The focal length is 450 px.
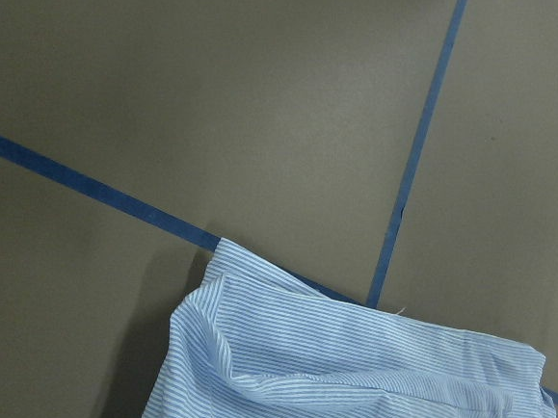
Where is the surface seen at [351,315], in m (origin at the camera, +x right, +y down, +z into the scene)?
(0.050, 0.073, 0.308)

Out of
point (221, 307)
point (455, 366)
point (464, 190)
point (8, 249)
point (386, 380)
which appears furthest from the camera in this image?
point (464, 190)

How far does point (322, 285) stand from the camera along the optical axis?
304 mm

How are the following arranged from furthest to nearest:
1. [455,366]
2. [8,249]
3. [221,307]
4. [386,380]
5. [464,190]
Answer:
[464,190] > [455,366] > [386,380] > [221,307] > [8,249]

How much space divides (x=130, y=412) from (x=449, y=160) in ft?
0.965

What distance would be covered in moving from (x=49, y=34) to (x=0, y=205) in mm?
99

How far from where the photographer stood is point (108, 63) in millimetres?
262

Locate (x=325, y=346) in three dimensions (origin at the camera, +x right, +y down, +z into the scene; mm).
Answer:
(31, 92, 298)

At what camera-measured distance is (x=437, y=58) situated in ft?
1.221

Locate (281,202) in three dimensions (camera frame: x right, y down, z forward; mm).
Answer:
(2, -4, 298)

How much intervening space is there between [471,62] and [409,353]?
251mm

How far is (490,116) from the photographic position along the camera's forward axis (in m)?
0.392

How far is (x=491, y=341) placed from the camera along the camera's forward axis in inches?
14.27

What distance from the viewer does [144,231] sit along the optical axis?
0.259m

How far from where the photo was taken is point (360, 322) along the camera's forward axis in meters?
0.311

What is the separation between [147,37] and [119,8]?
0.022 metres

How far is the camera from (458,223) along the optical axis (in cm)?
36.3

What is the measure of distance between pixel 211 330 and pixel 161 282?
4.2 centimetres

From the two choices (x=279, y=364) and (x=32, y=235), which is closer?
(x=32, y=235)

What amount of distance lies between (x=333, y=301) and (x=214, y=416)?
0.345 feet

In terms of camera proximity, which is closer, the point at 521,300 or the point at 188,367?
the point at 188,367

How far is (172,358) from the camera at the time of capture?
0.778 feet

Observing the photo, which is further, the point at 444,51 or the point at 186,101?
the point at 444,51
